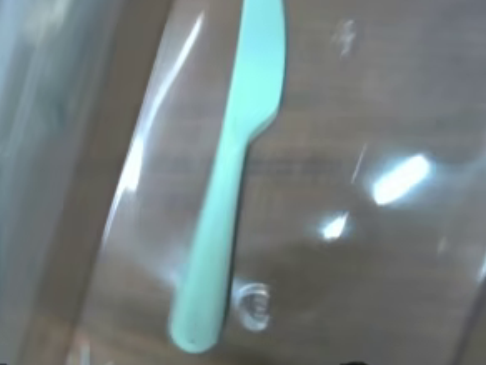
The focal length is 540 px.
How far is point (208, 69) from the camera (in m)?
0.246
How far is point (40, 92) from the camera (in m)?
0.270
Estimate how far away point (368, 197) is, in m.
0.225
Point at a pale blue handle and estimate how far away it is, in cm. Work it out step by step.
Position in the image: (197, 314)
Edges: (187, 351), (248, 138)
Size in the image = sqrt((248 - 187)^2 + (351 - 138)^2) = 222 px
Actual size ≈ 10.0 cm
Distance from the camera = focal length * actual size / size in the image = 540 * 10.0 / 222 = 24.3 cm
